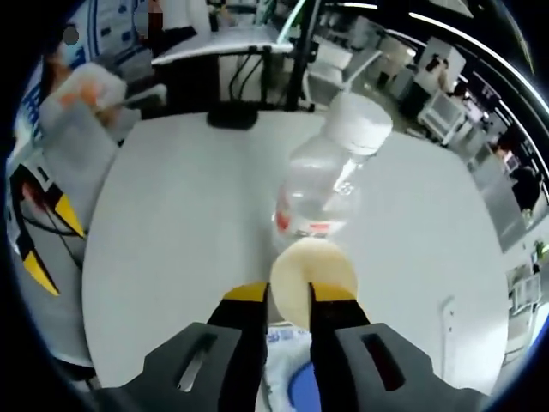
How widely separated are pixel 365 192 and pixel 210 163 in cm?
25.0

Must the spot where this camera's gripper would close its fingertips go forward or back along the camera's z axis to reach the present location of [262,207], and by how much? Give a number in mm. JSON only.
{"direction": "forward", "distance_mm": 105}

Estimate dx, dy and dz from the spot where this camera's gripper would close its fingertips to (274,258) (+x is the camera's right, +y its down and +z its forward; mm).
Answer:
(-21, 10, 72)

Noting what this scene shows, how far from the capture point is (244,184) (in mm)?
245

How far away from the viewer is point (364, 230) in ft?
0.79

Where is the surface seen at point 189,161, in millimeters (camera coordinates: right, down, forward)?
(-147, -61, 252)

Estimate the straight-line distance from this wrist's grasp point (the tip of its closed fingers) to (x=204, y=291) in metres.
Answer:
0.11

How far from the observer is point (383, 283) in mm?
201

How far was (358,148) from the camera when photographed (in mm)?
78

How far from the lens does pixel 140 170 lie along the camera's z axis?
0.23m

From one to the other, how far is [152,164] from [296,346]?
325 mm

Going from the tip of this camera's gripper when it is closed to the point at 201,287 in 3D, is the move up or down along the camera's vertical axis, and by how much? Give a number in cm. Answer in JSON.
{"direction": "down", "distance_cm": 3.8}

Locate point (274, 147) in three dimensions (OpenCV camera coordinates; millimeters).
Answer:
(-16, -90, 294)

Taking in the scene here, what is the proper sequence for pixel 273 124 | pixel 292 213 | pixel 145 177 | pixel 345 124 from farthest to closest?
pixel 273 124, pixel 145 177, pixel 292 213, pixel 345 124

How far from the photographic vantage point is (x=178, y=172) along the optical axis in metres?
0.24

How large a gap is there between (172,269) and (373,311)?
9.82 inches

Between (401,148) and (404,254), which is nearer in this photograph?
(404,254)

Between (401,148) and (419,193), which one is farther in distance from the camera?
(401,148)

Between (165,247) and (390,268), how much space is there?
30.0 cm

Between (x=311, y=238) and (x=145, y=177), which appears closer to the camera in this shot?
(x=311, y=238)

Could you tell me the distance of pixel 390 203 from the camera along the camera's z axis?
0.906 feet

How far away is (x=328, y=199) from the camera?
4.06 inches

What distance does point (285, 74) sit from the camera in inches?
59.72

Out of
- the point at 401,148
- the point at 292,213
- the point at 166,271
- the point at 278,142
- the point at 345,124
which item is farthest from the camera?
the point at 401,148

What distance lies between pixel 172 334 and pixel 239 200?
19.0 centimetres

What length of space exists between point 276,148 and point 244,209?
0.12 metres

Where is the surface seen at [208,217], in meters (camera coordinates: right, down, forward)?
(-0.093, 0.020, 0.212)
